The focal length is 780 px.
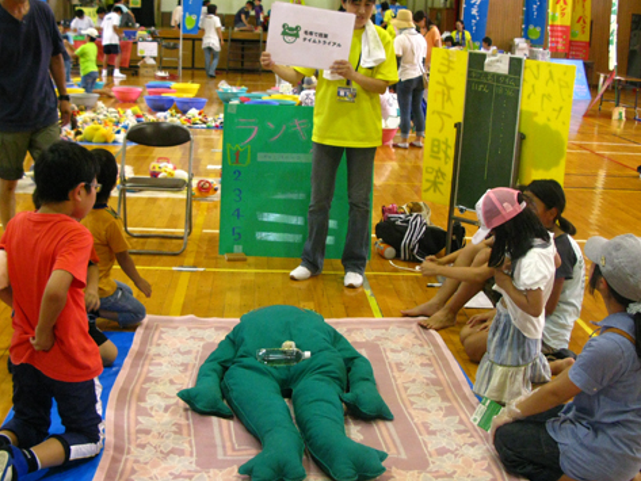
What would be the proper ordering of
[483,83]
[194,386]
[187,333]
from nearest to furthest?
[194,386], [187,333], [483,83]

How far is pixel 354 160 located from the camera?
464cm

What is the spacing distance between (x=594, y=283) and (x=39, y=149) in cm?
319

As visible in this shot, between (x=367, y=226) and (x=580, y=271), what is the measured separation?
1.49m

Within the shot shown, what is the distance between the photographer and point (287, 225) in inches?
203

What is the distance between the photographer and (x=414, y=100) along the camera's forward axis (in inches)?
394

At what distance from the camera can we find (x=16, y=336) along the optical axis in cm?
269

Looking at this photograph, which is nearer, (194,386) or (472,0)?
(194,386)

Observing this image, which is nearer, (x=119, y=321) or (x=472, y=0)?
(x=119, y=321)

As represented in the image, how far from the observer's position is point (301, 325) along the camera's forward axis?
3433mm

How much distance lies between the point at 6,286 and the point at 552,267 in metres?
2.04

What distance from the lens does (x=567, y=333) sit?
3.67 meters

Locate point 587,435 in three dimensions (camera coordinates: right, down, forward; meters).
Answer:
(0.93, 0.68, 2.70)

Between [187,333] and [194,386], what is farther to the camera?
[187,333]

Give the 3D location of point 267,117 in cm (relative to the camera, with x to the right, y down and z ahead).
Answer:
(-35, -81, 507)

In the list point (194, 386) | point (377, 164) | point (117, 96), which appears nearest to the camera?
point (194, 386)

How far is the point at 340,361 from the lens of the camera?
3.31 m

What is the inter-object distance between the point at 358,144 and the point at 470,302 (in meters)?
1.16

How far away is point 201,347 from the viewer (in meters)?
3.82

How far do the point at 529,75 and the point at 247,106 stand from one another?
1801 millimetres

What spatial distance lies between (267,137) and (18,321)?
8.79ft

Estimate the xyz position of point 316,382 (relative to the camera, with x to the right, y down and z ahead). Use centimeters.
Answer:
(-2, 56, 311)

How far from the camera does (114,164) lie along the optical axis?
140 inches
